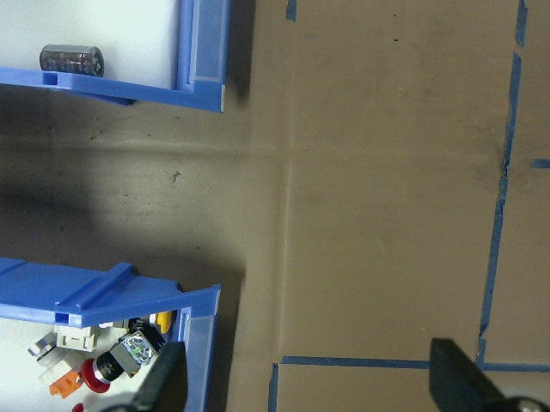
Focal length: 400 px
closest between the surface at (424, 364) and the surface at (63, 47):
the surface at (63, 47)
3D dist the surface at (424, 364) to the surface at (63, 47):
50.5 centimeters
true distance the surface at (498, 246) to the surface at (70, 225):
47.2 centimeters
